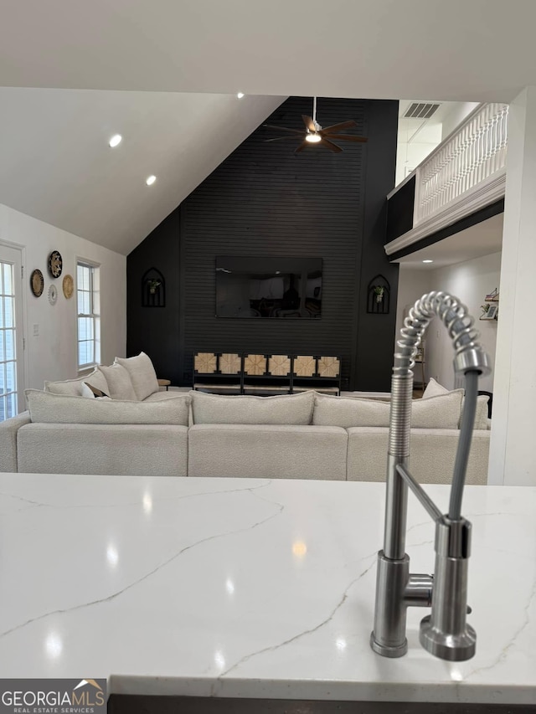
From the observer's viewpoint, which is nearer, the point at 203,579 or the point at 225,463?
the point at 203,579

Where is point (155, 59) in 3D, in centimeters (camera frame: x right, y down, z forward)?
(-44, -116, 198)

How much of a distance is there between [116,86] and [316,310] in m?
6.34

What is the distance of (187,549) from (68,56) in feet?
6.29

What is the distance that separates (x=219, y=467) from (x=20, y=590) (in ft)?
6.35

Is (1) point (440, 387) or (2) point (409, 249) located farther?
(2) point (409, 249)

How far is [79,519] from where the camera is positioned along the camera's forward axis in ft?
3.60

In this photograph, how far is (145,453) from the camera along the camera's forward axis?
107 inches

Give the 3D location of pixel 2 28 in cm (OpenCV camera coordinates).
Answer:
(-93, -115, 177)

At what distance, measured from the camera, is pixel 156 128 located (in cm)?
554

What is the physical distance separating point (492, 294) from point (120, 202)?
5.02m

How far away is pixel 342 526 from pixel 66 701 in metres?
0.62

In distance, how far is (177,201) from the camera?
810 centimetres

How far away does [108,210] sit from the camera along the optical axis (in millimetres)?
6426

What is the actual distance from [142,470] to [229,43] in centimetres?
202

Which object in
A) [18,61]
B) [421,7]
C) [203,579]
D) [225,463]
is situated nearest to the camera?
[203,579]

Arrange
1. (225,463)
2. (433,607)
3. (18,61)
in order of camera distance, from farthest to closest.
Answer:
(225,463) > (18,61) > (433,607)

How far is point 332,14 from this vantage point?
1676 millimetres

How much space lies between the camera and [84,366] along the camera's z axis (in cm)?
669

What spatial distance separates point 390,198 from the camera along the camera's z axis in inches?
317

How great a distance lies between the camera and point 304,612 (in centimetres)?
80

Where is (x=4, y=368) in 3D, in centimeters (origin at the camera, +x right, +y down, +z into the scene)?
(-244, 11, 471)

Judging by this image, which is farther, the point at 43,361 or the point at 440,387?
the point at 43,361
